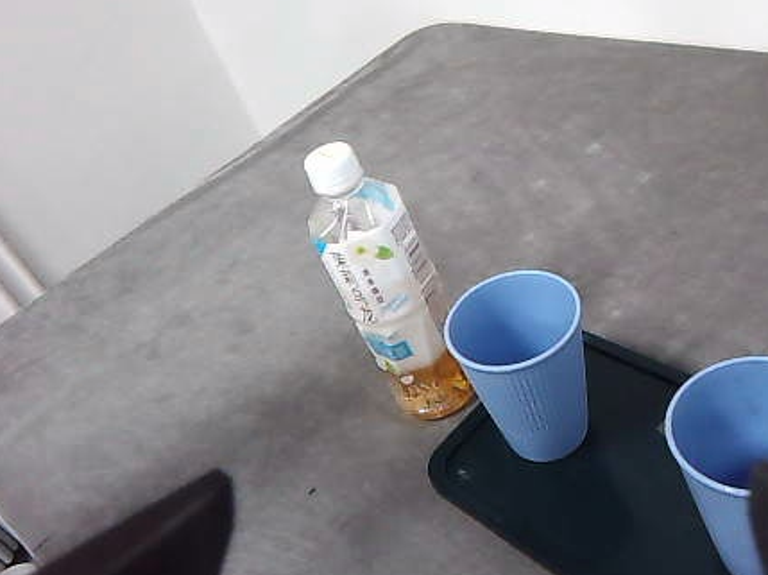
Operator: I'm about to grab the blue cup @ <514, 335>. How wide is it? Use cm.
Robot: 7
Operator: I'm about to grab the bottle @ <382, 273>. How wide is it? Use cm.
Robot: 6
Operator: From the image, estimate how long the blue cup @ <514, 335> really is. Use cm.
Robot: 12
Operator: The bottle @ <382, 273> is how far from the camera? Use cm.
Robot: 47
